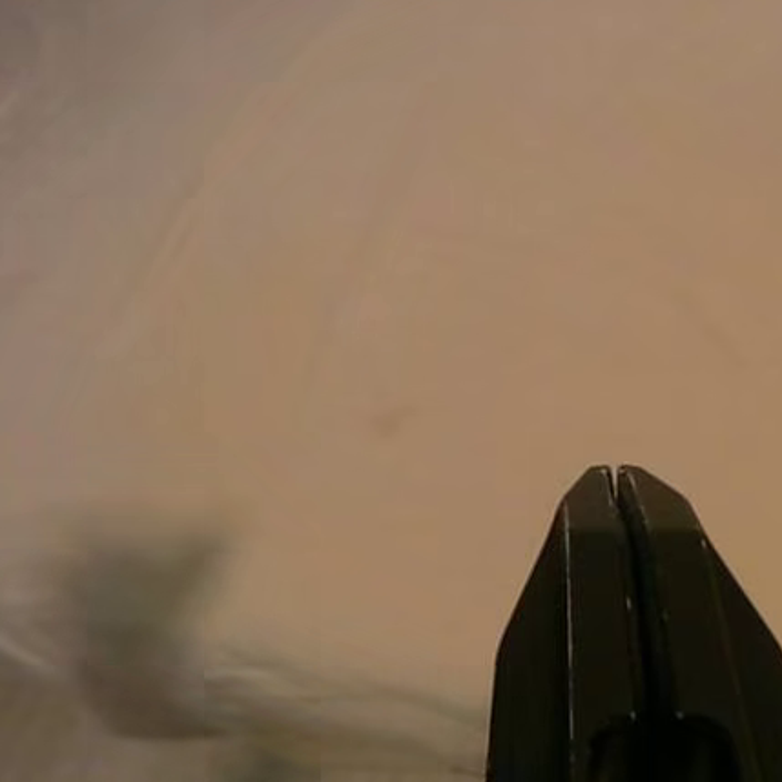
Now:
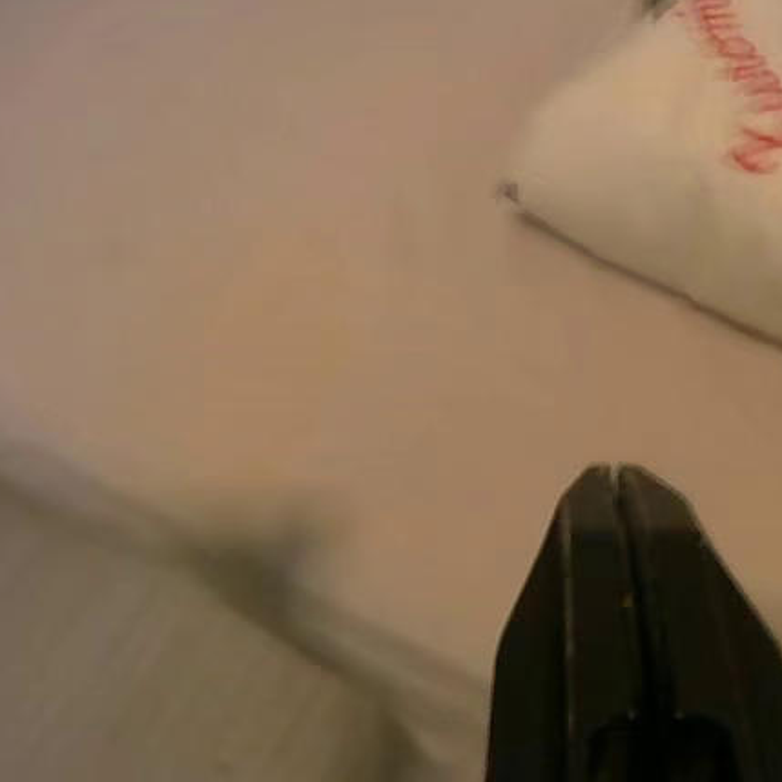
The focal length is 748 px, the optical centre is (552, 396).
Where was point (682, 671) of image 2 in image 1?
on the gripper
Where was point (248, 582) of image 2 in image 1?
hidden
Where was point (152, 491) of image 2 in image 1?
hidden
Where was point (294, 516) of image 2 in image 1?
hidden
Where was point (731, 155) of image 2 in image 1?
out of view
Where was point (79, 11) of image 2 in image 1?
[146, 141]
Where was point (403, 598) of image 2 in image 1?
out of view
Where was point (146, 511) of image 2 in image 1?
hidden
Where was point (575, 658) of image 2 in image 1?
on the gripper
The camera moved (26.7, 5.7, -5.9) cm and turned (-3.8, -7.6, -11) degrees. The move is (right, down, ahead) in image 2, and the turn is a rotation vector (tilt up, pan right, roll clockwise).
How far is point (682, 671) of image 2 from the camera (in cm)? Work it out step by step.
Same point in image 1: it moves with the camera, so can't triangulate
Depth by eye: about 6.8 cm
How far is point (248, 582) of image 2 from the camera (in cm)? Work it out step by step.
Same point in image 1: hidden, so can't triangulate
Depth by eye: about 44.3 cm
